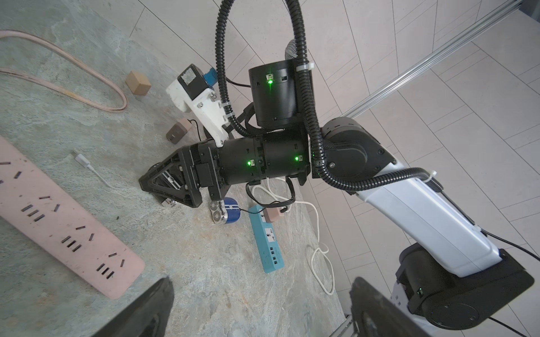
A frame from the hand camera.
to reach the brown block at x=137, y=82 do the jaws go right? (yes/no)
No.
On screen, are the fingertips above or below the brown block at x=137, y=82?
Below.
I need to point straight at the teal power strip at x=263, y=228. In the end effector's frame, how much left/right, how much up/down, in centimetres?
0.3 to the right, 22.4 down
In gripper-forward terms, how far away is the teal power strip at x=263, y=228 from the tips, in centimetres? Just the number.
29.4
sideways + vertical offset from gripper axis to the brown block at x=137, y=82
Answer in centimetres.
23.2 to the left, 7.7 up
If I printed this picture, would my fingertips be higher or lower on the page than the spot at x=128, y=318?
Higher.
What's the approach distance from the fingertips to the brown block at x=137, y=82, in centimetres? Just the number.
32.9
